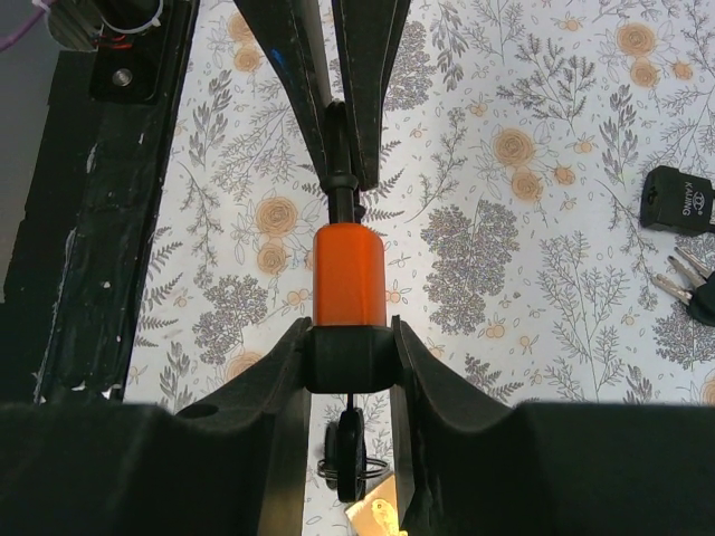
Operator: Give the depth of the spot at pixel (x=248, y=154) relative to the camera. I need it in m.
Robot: Estimated at 0.43m.
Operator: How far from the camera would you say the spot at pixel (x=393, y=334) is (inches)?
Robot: It's roughly 5in from the lens.
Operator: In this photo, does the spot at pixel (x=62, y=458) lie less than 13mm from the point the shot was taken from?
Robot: no
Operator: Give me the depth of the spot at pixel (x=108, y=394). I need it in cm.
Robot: Approximately 39cm.
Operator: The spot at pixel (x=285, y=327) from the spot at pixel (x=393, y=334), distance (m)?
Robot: About 0.28m, straight-line.
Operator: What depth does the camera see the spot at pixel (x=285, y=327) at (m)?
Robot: Approximately 0.39m.
